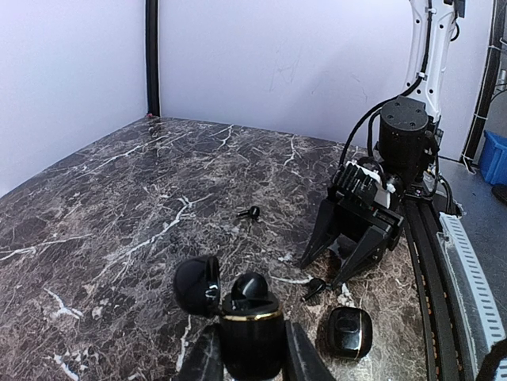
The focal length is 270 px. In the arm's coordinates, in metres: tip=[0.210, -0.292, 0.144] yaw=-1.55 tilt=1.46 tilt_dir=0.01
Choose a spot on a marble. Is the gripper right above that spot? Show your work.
Marble: at (97, 230)
Going straight down, the gripper lands at: (253, 336)
Gap right in the picture ≈ -0.205 m
Gap up in the picture ≈ 0.210 m
Picture right, in the arm's axes = (cos(yaw), sin(yaw)) = (cos(-1.55), sin(-1.55)) = (0.021, -1.000)
Picture up, in the arm's axes = (-sin(yaw), cos(yaw)) = (1.000, 0.021)
Move = gap right × picture right + gap up × picture up = -0.205 × (0.021, -1.000) + 0.210 × (1.000, 0.021) = (0.206, 0.209) m
Goal = tip + move = (0.210, -0.292) + (0.206, 0.209) = (0.416, -0.083) m
Length of the move = √(0.206² + 0.209²) = 0.293 m
Lined up (within 0.02 m)? 0.293 ≥ 0.02, so no
